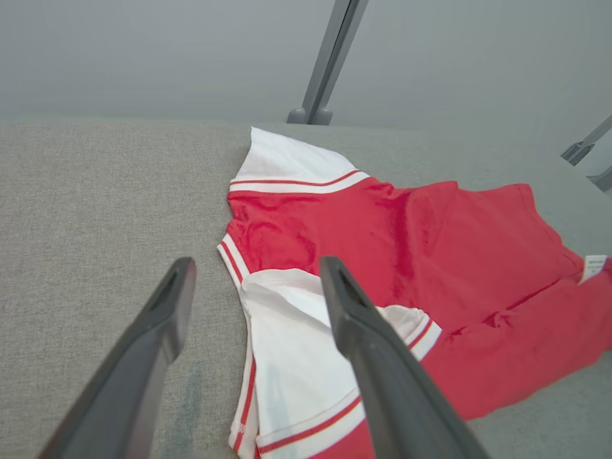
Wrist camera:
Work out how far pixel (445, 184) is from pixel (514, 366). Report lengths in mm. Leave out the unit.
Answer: 186
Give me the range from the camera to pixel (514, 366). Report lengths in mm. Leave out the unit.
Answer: 255
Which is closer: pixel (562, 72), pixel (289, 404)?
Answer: pixel (289, 404)
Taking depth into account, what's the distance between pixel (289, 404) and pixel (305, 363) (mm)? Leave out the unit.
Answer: 27
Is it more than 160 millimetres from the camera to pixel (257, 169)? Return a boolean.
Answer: True
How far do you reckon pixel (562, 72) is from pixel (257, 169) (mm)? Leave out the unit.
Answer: 977
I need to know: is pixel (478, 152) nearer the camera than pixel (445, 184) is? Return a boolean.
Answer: False
